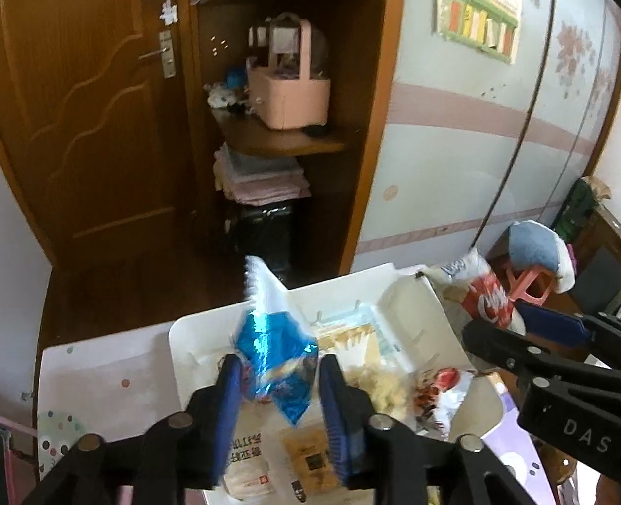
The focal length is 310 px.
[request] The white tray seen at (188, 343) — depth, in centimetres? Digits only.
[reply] 31.3
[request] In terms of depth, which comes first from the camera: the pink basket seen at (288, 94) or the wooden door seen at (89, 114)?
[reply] pink basket
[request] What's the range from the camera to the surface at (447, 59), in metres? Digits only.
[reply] 0.633
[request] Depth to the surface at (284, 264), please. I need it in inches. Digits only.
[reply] 49.9
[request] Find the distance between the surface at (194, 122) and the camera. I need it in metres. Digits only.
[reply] 1.085
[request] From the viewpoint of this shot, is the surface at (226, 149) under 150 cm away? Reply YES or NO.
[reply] YES
